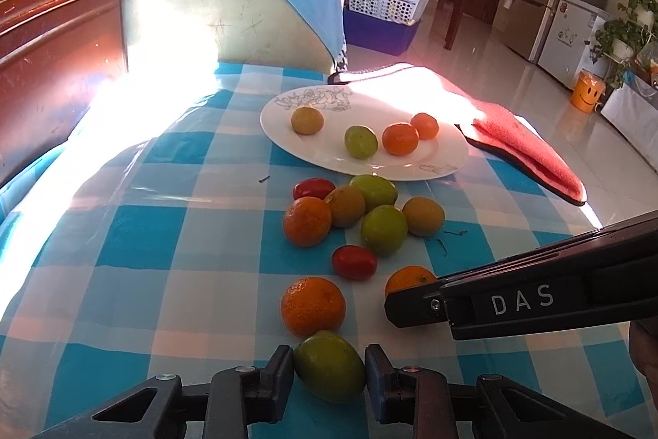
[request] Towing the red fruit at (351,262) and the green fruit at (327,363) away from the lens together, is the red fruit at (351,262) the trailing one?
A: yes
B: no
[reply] B
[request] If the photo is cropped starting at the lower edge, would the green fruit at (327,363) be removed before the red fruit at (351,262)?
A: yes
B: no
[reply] A
